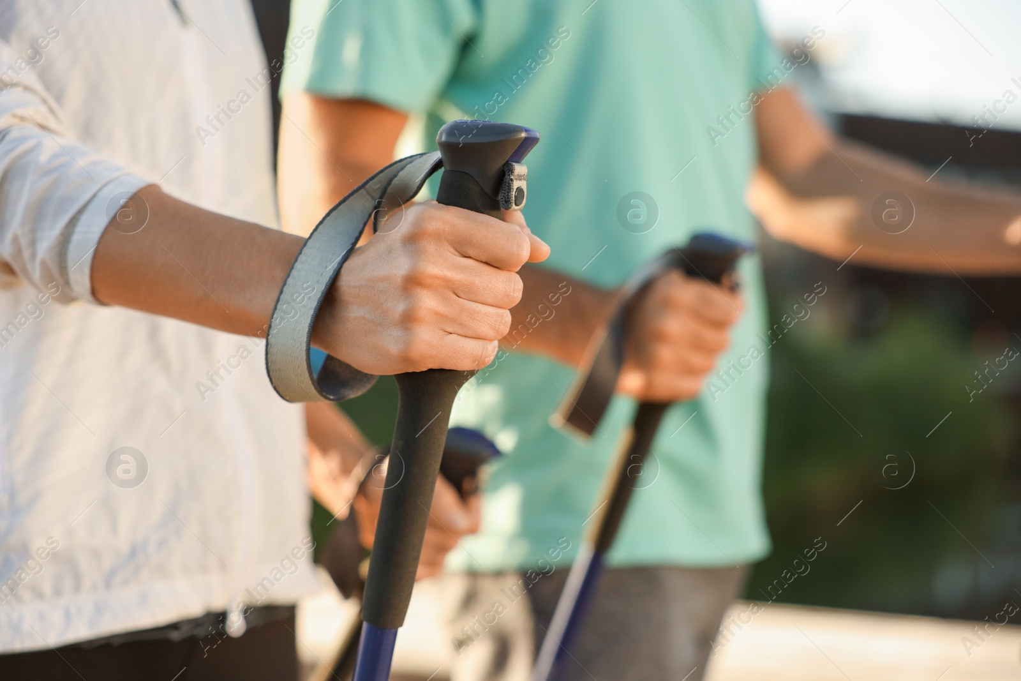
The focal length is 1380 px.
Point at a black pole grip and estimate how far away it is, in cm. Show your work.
Position in the image: (431, 386)
Edges: (382, 627), (488, 124)
Span in pixels = sqrt((488 - 382)^2 + (627 - 124)^2) = 514 px
True span ≈ 26.0 cm
Distance = focal length * true span / span in pixels = 1380 * 26.0 / 514 = 69.8 cm
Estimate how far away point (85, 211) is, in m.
0.688
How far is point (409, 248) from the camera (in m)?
0.652
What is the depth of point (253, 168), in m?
1.012
